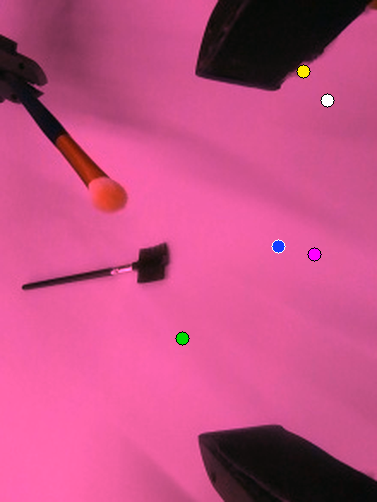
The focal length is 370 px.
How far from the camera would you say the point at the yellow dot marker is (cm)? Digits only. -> 21.8
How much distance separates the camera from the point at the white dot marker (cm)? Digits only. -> 20.7
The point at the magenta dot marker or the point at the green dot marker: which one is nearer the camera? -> point at the magenta dot marker
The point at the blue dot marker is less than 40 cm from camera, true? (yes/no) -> yes
